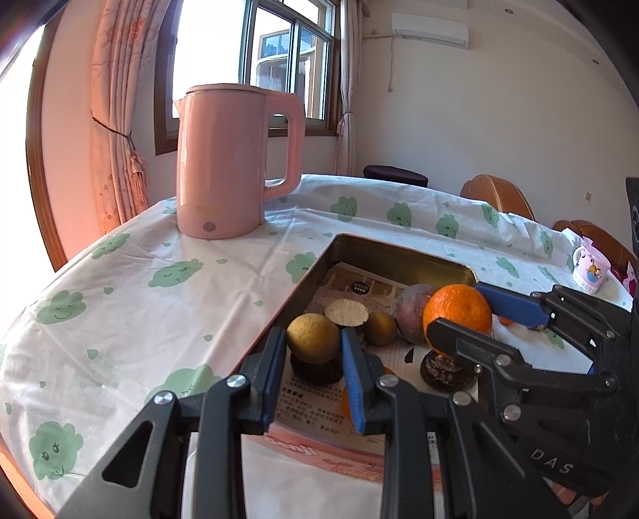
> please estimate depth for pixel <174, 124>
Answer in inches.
Estimated at 31.7 in.
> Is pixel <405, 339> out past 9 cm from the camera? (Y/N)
Y
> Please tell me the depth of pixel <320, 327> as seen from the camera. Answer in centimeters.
That's 11.4 cm.
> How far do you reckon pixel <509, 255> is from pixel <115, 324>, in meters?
Best guess: 0.593 m.
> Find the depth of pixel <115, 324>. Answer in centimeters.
16.7 cm, roughly.
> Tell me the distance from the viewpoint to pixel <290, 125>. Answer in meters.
Around 0.303 m.
